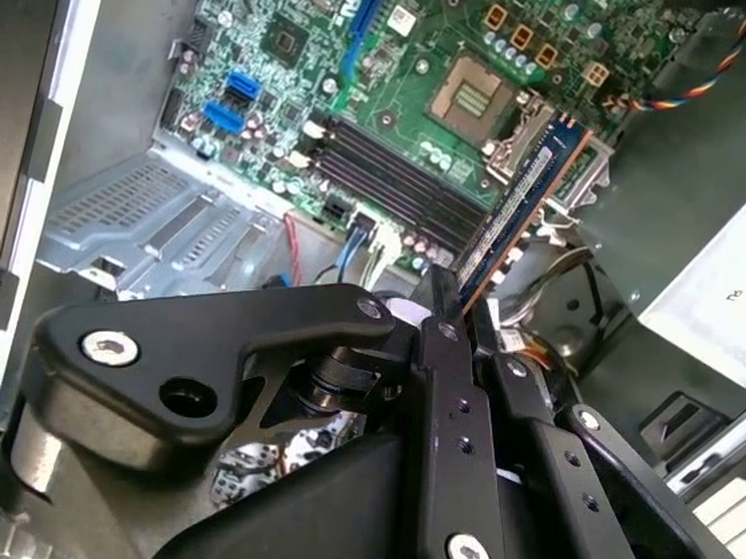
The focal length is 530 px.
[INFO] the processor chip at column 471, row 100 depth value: 32.2 centimetres.
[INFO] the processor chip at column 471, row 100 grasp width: 4.1 centimetres.
